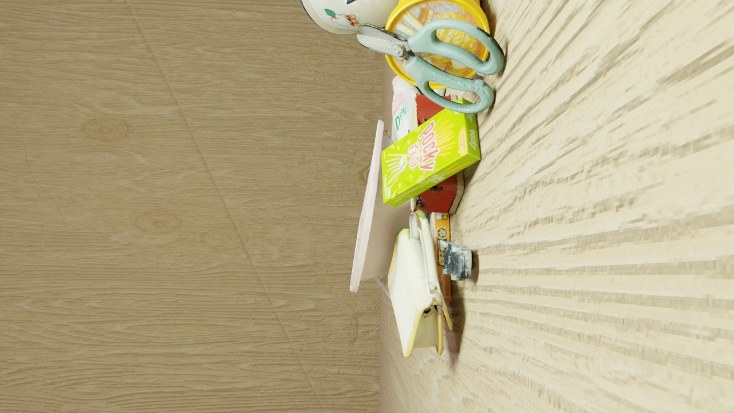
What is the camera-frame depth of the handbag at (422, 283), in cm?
73.3
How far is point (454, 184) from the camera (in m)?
0.74
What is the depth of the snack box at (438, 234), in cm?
83.5
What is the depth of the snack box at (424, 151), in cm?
68.4
